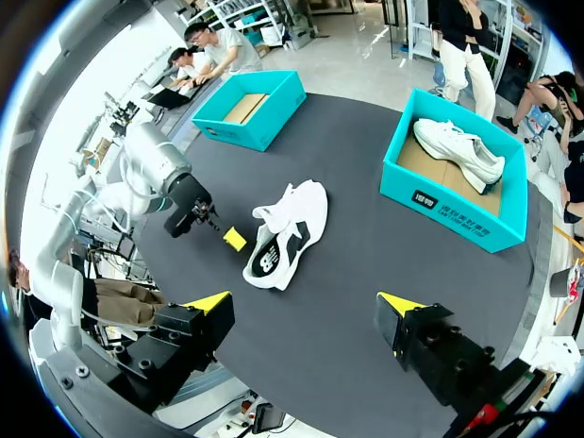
### How far off is the surface at (195,257) from the surface at (292,346)? (Unit: millimeters)
424

### Measure the straight-line distance from the surface at (260,240) to the surface at (216,104). (Unit: millimeters)
691

### closer one? the surface at (216,104) / the surface at (276,186)
surface at (276,186)

